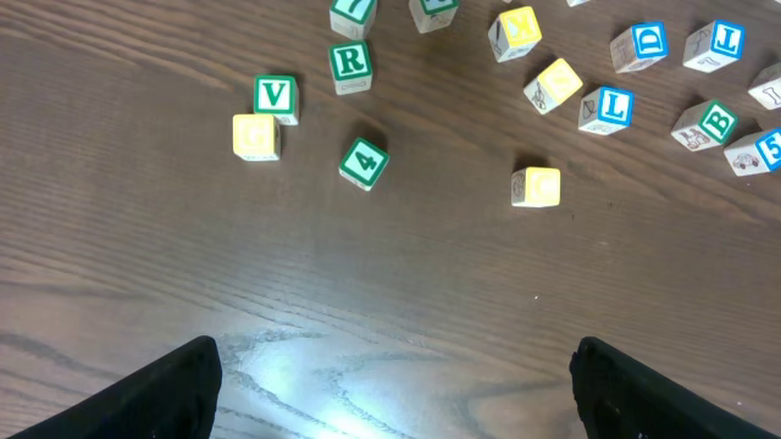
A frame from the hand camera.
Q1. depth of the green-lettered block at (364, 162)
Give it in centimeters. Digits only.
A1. 31

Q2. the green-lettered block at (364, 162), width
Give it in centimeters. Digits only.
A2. 3

